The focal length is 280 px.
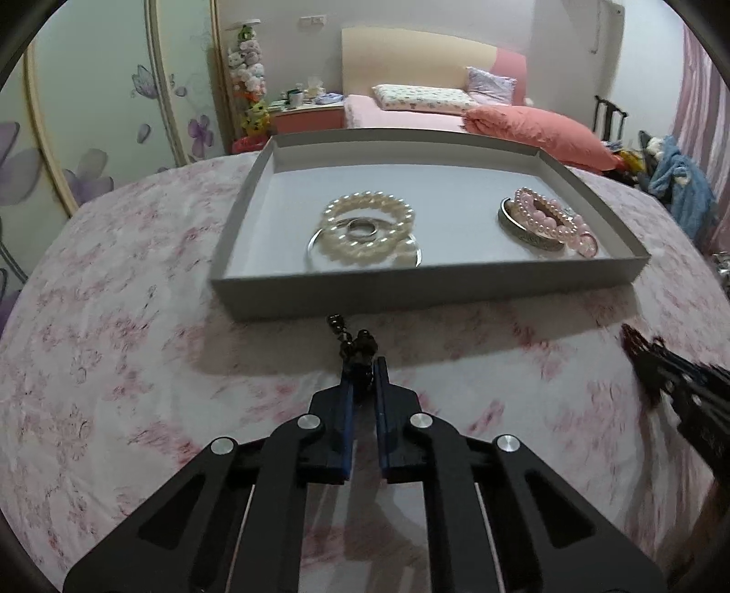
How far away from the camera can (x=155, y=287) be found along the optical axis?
0.16m

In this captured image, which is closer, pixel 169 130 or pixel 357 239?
pixel 357 239

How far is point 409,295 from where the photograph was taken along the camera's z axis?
0.465ft

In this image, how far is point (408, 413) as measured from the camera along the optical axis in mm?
85

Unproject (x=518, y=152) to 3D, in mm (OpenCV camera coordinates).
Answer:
(192, -179, 278)

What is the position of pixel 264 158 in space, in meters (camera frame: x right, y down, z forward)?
(-0.092, -0.128, 0.229)

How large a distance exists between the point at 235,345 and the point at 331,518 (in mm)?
98

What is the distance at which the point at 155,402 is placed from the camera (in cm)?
11.2

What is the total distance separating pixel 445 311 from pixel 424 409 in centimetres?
5.7

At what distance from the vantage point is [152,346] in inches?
5.26

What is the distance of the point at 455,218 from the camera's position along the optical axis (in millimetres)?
209

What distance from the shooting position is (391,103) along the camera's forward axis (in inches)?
55.13

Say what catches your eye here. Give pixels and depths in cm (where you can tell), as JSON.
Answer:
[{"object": "black bead strand", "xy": [353, 342]}, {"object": "white pearl bracelet", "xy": [369, 214]}, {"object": "grey cardboard tray", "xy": [410, 285], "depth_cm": 13.4}]

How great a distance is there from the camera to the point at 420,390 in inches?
4.90

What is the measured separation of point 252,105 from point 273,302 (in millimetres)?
2073

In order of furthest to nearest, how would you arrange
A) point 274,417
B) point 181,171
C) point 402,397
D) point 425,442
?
1. point 181,171
2. point 274,417
3. point 402,397
4. point 425,442

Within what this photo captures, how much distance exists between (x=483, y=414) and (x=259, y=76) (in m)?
2.15

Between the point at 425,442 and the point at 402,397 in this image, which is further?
the point at 402,397
